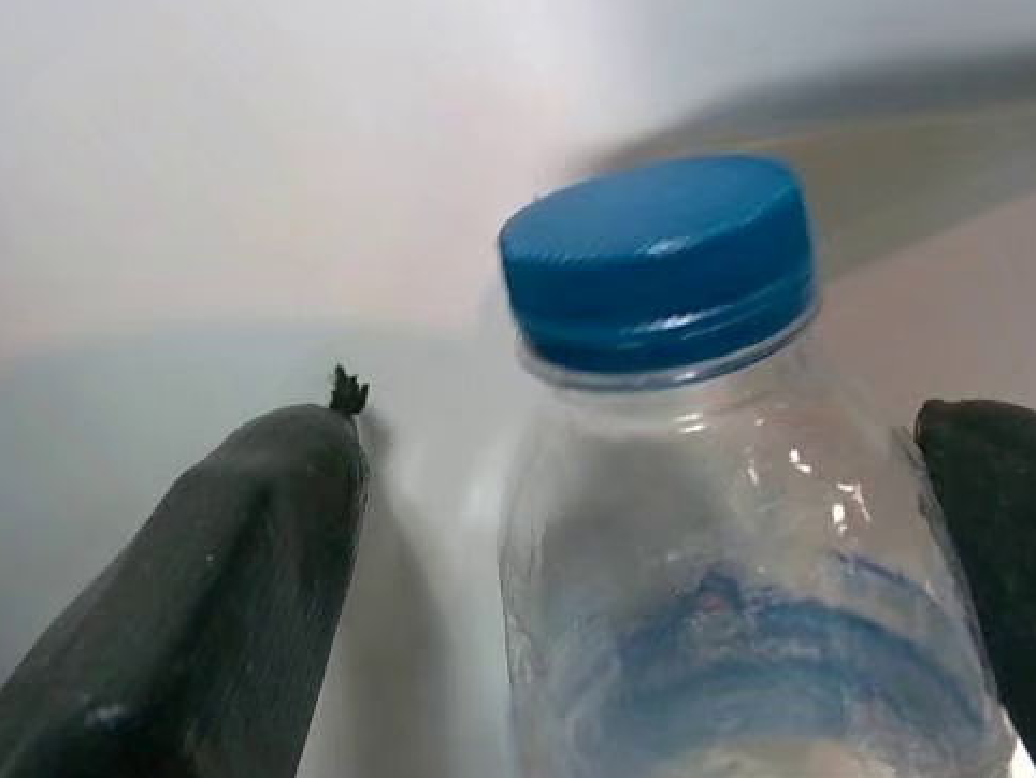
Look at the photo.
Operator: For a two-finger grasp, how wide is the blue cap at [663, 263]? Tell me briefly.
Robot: Looks like 29 millimeters.
